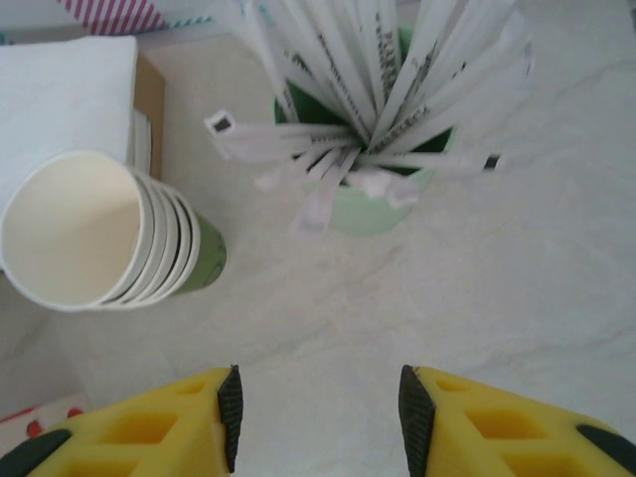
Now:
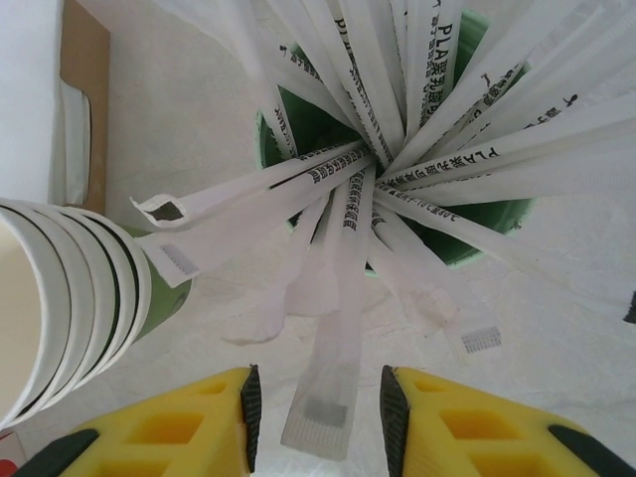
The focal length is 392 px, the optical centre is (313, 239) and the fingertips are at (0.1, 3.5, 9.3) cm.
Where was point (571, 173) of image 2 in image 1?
[465, 106]
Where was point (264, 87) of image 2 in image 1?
[276, 75]
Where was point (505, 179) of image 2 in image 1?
[434, 123]
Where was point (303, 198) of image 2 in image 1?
[304, 147]
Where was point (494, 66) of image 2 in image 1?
[417, 52]
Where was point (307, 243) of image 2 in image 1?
[305, 170]
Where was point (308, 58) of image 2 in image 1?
[303, 60]
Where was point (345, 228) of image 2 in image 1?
[332, 165]
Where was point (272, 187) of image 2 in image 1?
[283, 137]
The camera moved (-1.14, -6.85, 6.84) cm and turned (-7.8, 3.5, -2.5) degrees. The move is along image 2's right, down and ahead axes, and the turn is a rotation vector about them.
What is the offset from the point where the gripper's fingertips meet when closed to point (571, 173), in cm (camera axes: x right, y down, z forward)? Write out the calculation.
Same point in image 1: (465, 106)
Lens distortion: small
Without the rotation = (465, 106) rotated by (7.8, -3.5, 2.5) degrees = (453, 54)
Parallax in y = 54 - 173 = -119 px
Pixels from centre = 54 - 239 = -185 px
Depth = (focal length · move down - pixels from centre · move ahead) / parallax = (392 · (-6.85) - (-185) · 6.84) / (-119) = (-2685.2 - (-1265.4)) / (-119) = -1419.8 / (-119) = 11.9 cm
Right of the camera ≈ 8.0 cm
Down from the camera ≈ -2.0 cm
Offset = (right, down, depth) - fingertips = (8.0, -2.0, 11.9) - (0.1, 3.5, 9.3) = (7.9, -5.5, 2.6) cm
If I closed now, would that point be between the fingertips? no
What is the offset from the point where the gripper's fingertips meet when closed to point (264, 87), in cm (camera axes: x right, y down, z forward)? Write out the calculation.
Same point in image 1: (276, 75)
Lens distortion: small
Without the rotation = (276, 75) rotated by (7.8, -3.5, 2.5) degrees = (257, 4)
Parallax in y = 4 - 87 = -83 px
Pixels from centre = 4 - 239 = -235 px
Depth = (focal length · move down - pixels from centre · move ahead) / parallax = (392 · (-6.85) - (-235) · 6.84) / (-83) = (-2685.2 - (-1607.4)) / (-83) = -1077.8 / (-83) = 13.0 cm
Right of the camera = (x - centre x) · depth / focal length = (264 - 313) · 13.0 / 392 = -1.6 cm
Down from the camera = (y - centre y) · depth / focal length = (87 - 239) · 13.0 / 392 = -5.0 cm
Offset = (right, down, depth) - fingertips = (-1.6, -5.0, 13.0) - (0.1, 3.5, 9.3) = (-1.7, -8.5, 3.7) cm
If I closed now, would that point be between the fingertips? no
